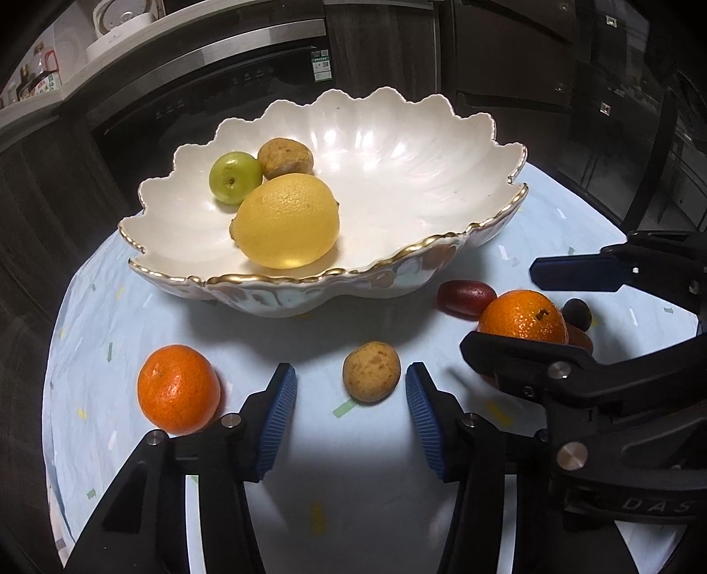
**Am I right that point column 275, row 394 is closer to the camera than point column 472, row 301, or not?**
Yes.

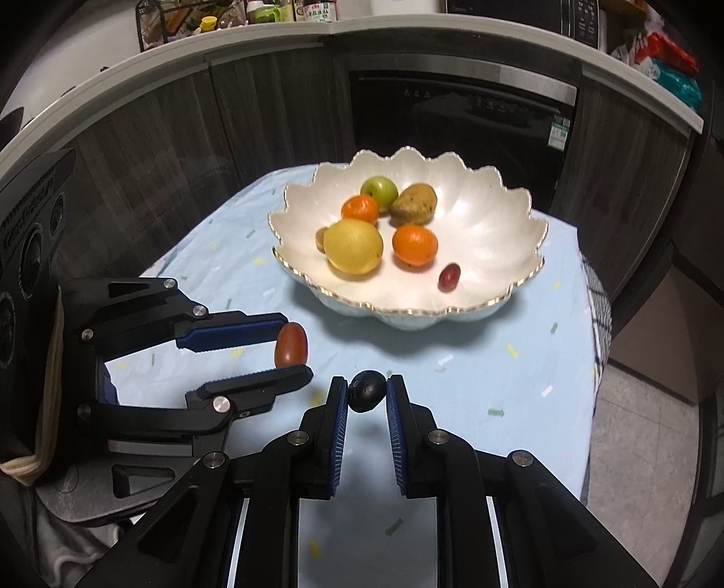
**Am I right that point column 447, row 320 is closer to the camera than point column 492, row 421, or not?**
No.

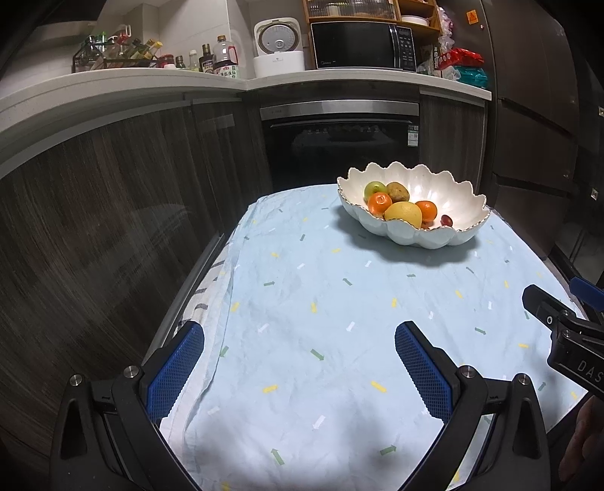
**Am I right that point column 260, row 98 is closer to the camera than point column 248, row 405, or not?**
No.

